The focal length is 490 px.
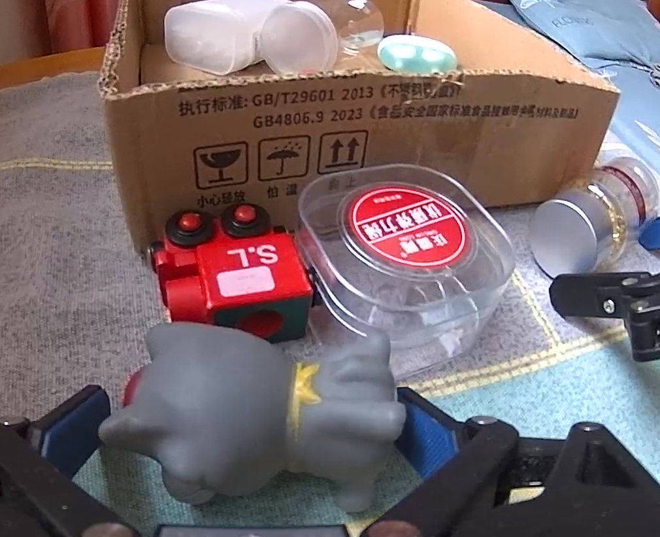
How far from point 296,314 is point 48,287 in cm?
10.2

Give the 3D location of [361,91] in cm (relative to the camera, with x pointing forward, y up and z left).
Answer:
(17.2, 6.5, -1.3)

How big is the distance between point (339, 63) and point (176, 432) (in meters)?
0.306

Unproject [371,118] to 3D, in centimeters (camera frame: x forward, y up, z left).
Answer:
(18.2, 5.7, -1.7)

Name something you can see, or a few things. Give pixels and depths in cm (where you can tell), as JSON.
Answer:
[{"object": "cardboard box", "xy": [322, 126], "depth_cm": 17.7}, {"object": "clear jar", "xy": [309, 34]}, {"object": "red label", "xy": [407, 257], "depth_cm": 16.1}, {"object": "white bottle", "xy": [211, 34], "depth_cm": 28.5}, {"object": "mint case", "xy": [417, 54], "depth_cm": 32.3}, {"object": "red toy block", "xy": [237, 283], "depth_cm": 15.9}]

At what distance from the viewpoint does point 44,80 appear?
312 mm

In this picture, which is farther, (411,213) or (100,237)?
(100,237)

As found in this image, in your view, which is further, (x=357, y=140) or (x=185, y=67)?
(x=185, y=67)

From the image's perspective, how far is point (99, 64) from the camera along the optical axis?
34.0 cm

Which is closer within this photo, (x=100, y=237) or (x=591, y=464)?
(x=591, y=464)

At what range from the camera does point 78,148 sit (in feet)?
0.794

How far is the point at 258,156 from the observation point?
177mm

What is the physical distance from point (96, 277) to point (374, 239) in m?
0.112

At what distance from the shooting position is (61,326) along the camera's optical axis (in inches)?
6.42

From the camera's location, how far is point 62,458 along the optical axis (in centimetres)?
9.6

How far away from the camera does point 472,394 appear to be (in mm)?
172

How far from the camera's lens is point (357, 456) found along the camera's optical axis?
0.118 meters
